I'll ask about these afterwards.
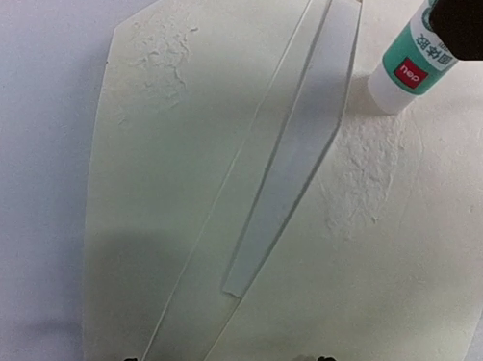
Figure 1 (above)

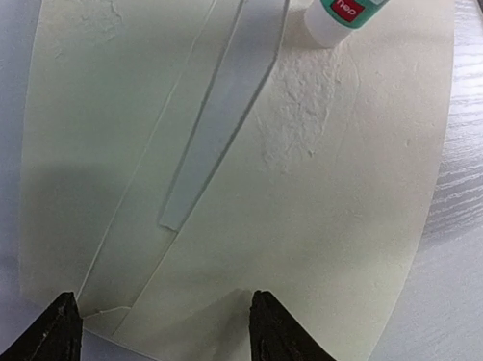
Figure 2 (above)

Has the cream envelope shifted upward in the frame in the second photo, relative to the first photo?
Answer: yes
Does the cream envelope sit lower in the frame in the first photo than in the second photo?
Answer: yes
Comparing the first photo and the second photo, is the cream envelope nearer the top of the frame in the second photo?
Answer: yes
